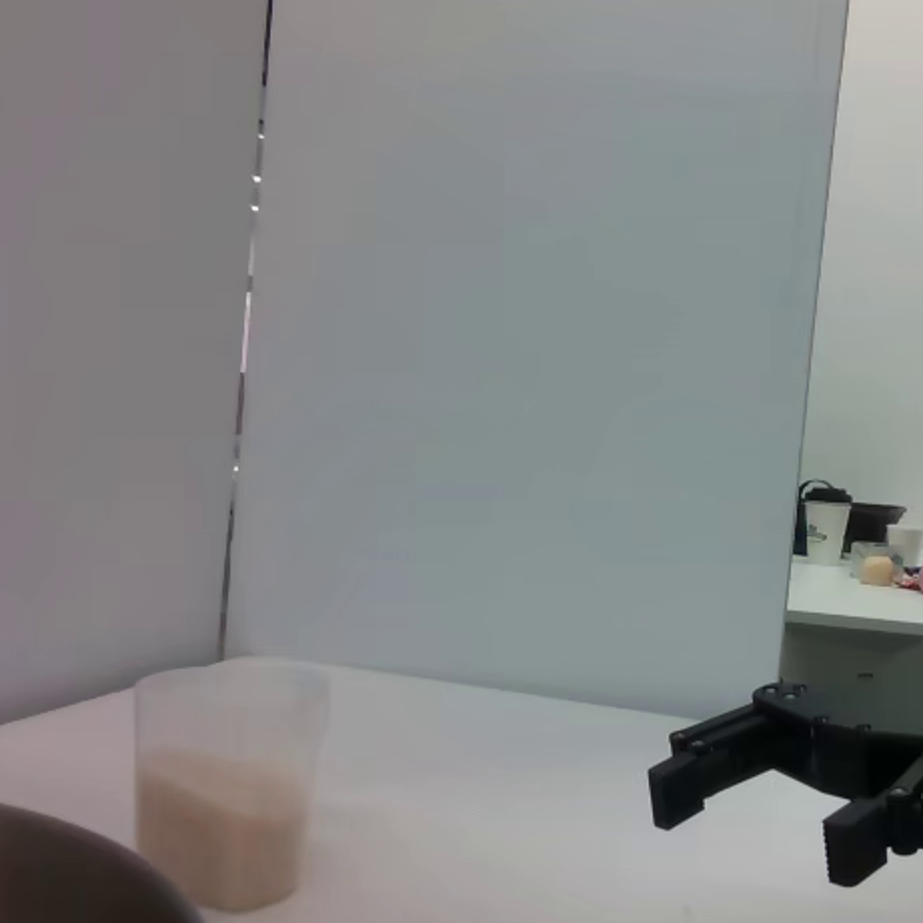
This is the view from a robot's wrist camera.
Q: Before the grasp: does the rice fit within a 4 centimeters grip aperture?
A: no
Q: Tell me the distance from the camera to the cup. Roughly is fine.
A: 46 centimeters
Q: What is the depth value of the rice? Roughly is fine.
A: 46 centimeters
